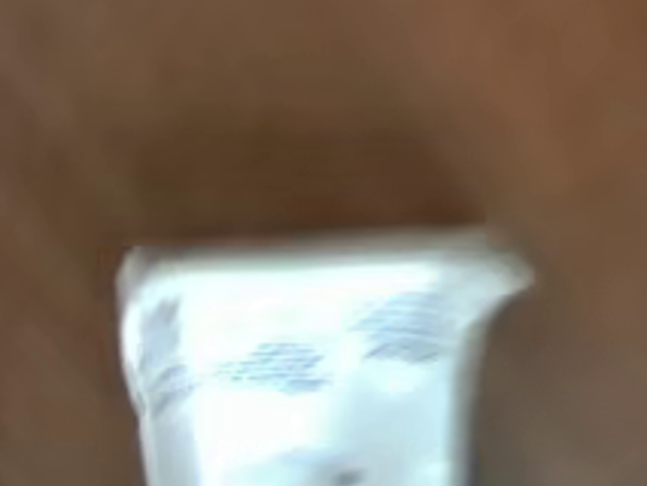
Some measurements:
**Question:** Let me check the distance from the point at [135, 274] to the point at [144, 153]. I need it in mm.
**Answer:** 27

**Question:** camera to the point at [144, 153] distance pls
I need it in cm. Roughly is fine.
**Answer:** 22

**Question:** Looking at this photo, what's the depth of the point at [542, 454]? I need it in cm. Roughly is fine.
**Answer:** 25

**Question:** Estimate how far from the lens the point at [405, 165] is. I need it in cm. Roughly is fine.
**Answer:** 23

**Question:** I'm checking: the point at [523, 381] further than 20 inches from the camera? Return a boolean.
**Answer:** False

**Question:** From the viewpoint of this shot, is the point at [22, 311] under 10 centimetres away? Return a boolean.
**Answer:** False

